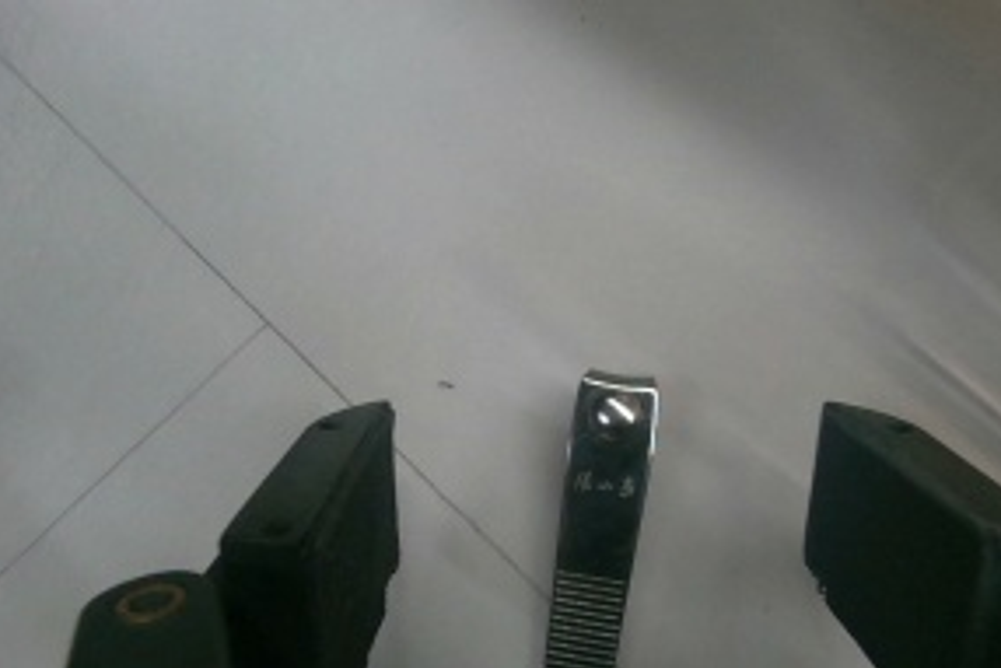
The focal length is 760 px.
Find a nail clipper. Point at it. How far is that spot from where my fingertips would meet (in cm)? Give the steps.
Where the fingertips would meet: pixel (593, 477), depth ≈ 11.2 cm
Nail clipper: pixel (593, 568), depth ≈ 10.8 cm
Ahead = object depth - fingertip depth = 10.8 - 11.2 = -0.4 cm
Right of the fingertips ≈ 0.0 cm
Down from the fingertips ≈ 1.3 cm
Straight-line distance = sqrt(ahead^2 + right^2 + down^2) = sqrt((-0.4)^2 + 0.0^2 + 1.3^2) = 1.4 cm
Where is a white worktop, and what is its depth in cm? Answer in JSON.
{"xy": [57, 316], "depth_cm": 13.1}
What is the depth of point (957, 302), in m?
0.124
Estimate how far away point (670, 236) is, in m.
0.130
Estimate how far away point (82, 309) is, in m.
0.132
